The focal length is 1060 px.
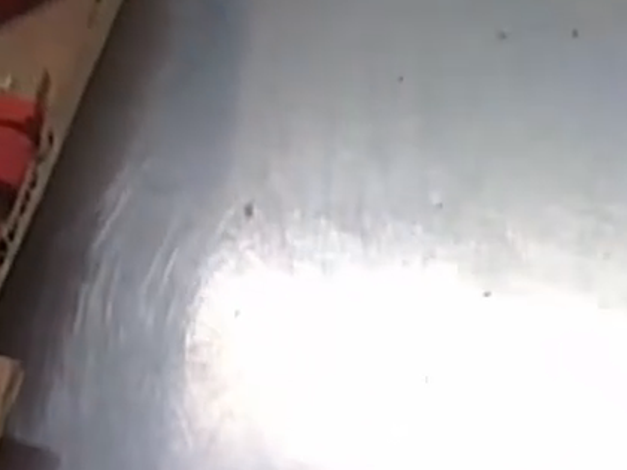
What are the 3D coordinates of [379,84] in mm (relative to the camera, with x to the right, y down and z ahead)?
(23, -53, 381)

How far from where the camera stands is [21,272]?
0.822 ft

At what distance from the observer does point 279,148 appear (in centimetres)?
35.3

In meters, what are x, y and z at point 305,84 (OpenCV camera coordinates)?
(-0.003, -0.050, 0.364)

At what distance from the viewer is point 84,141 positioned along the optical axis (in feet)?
0.92

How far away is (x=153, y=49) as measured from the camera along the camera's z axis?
0.31m

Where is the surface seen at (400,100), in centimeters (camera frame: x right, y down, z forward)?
(3.1, -4.8, 38.7)

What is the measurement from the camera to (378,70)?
0.38 meters

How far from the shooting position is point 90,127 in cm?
28.0

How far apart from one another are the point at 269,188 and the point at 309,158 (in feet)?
0.07

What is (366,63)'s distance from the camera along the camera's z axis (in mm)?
377

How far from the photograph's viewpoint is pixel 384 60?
1.247ft

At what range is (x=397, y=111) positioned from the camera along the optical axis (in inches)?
15.21
